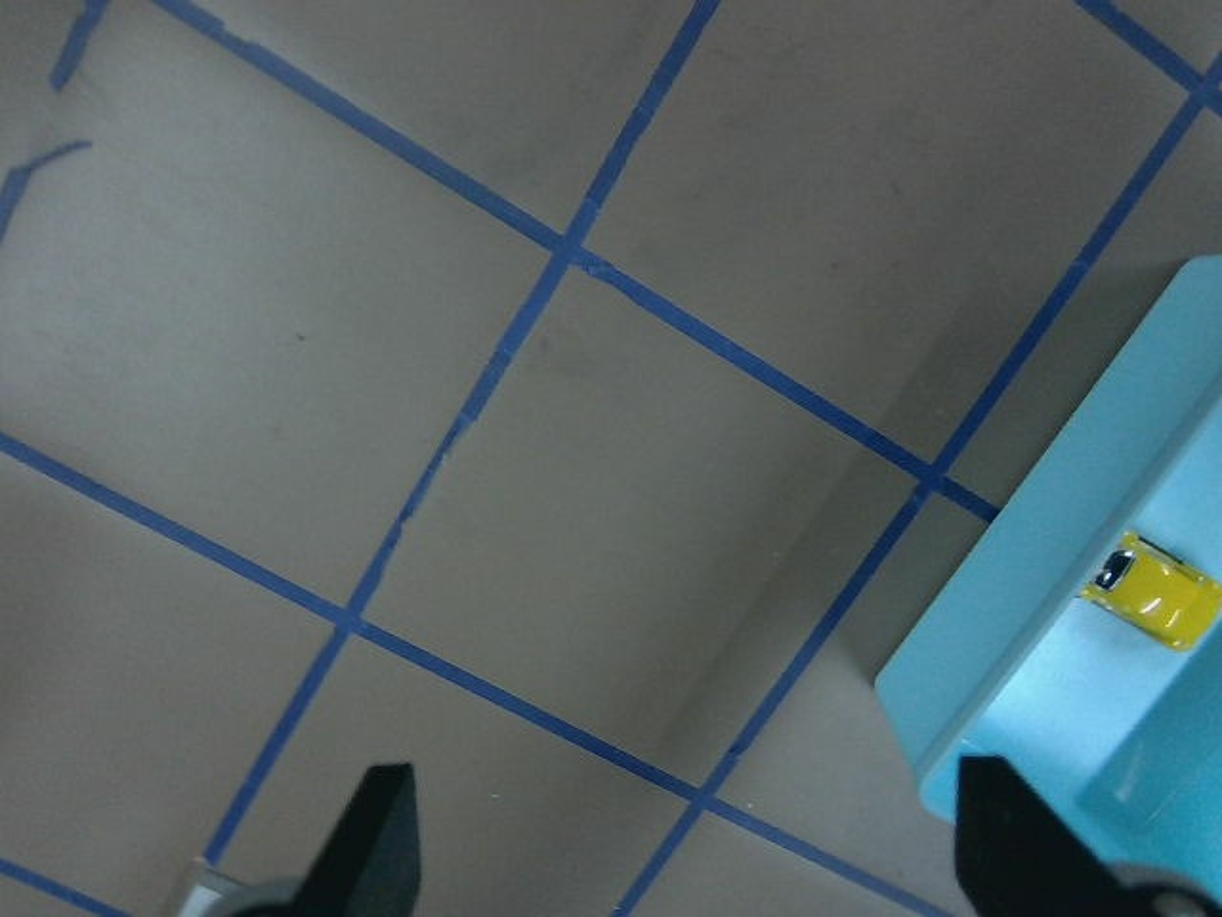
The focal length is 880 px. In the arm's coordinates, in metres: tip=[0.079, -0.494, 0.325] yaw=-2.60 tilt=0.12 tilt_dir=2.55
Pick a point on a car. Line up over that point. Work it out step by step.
Car: pixel (1142, 583)
Spot straight below the gripper: (606, 443)
Error right in the image ~ 0.292 m
Error up in the image ~ -0.080 m
Image right, in the arm's axes = (cos(yaw), sin(yaw)) = (cos(-2.60), sin(-2.60)) = (-0.857, -0.516)
Image up, in the arm's axes = (-sin(yaw), cos(yaw)) = (0.516, -0.857)
Move = error right * image right + error up * image up = 0.292 * (-0.857, -0.516) + (-0.080) * (0.516, -0.857) = (-0.292, -0.082) m
Target = tip + move = (0.079, -0.494) + (-0.292, -0.082) = (-0.213, -0.576) m
Length of the move = sqrt((-0.292)**2 + (-0.082)**2) = 0.303 m
Already lined up (within 0.02 m)? 0.303 >= 0.02, so no
